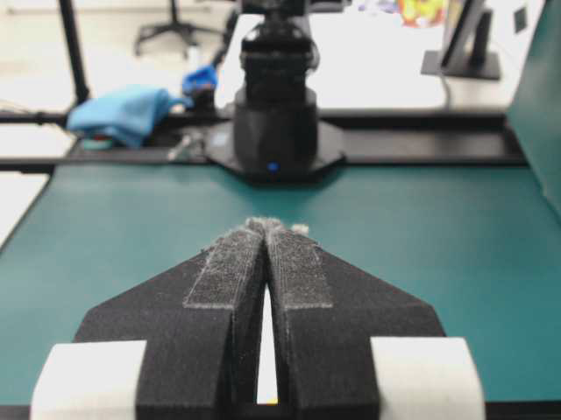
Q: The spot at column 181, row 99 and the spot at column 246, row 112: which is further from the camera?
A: the spot at column 181, row 99
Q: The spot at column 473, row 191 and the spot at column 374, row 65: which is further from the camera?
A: the spot at column 374, row 65
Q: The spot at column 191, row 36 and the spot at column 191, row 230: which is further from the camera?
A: the spot at column 191, row 36
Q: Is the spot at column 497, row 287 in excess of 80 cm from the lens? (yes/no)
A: no
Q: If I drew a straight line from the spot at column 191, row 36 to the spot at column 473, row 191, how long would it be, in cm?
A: 311.6 cm
